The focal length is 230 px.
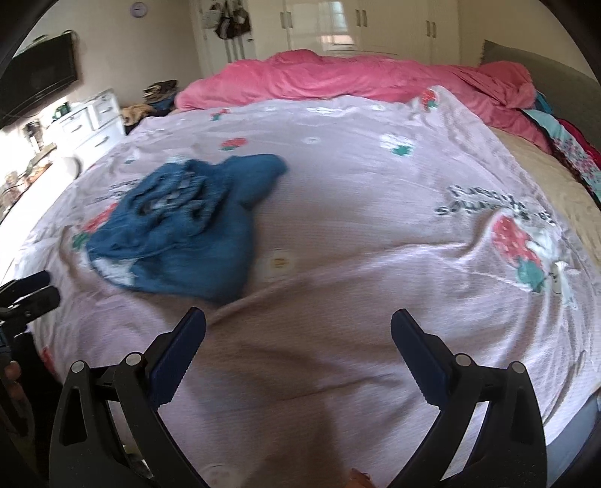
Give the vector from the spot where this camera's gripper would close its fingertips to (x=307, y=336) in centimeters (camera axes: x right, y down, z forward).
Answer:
(0.5, 2.1, 1.1)

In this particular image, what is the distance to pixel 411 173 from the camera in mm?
277

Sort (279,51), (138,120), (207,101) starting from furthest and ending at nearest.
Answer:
(279,51)
(138,120)
(207,101)

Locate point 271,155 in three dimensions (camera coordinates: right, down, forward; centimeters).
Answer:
(-3.9, -13.0, 30.5)

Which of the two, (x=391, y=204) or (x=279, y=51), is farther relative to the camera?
(x=279, y=51)

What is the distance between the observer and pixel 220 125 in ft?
1.616

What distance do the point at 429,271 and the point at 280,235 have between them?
138mm

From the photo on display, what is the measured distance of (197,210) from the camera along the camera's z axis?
0.690 ft

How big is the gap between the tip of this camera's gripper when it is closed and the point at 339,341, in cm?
3.6

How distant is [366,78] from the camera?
0.593 metres

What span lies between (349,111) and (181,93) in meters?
0.813

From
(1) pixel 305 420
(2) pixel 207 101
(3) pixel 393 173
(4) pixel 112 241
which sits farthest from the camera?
(2) pixel 207 101

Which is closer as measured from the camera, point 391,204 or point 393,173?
point 391,204

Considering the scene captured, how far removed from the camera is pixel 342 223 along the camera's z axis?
22.1cm

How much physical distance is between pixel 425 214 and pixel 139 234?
0.944 ft

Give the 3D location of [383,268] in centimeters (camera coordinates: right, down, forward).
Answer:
(6.7, 1.7, 17.2)

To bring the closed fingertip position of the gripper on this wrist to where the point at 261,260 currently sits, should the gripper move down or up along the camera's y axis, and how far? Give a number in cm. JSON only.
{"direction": "up", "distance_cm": 2.5}

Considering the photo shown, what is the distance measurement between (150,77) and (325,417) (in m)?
2.847

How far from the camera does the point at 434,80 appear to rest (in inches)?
22.90

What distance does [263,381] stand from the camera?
121mm

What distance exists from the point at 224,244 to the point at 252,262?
0.092 ft

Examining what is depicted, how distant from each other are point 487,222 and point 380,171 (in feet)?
0.517

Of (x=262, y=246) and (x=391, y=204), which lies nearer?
(x=262, y=246)

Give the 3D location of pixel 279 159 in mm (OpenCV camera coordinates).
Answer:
(-26, -120, 299)

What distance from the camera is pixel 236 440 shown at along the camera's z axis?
0.095m

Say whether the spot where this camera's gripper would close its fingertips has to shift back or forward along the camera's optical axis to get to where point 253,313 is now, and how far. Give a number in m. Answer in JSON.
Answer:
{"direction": "forward", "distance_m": 0.023}

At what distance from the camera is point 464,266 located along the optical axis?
6.38 inches
